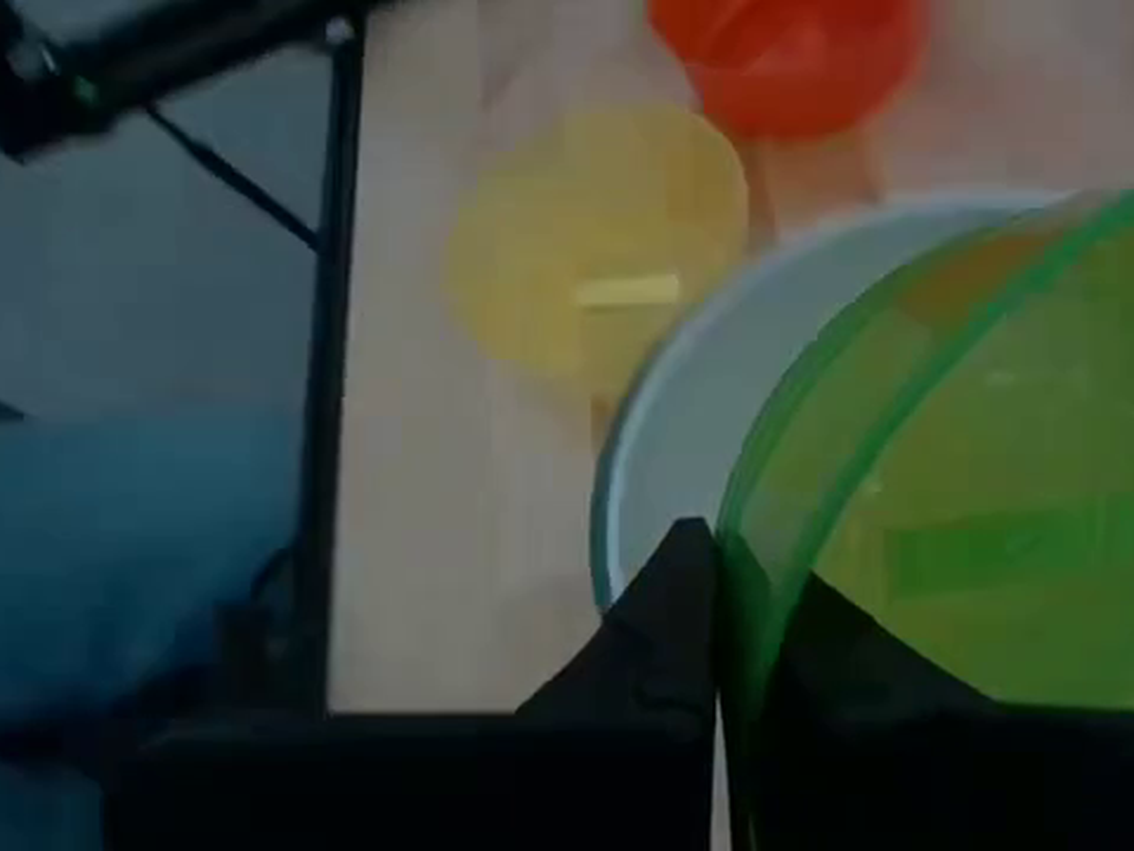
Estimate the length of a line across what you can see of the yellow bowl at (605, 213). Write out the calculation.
Actual size ~ 14.3 cm
Opposite edges: (490, 353), (699, 118)
Size in pixels = sqrt((699 - 490)**2 + (353 - 118)**2) = 314 px
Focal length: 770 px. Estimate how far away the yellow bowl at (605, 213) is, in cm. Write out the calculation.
Depth = focal length * actual size / size in pixels = 770 * 14.3 / 314 = 35.1 cm
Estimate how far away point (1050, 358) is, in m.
0.119
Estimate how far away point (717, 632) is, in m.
0.081
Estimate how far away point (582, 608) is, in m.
0.278
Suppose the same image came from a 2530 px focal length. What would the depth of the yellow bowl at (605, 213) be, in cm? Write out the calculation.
Depth = focal length * actual size / size in pixels = 2530 * 14.3 / 314 = 115.2 cm
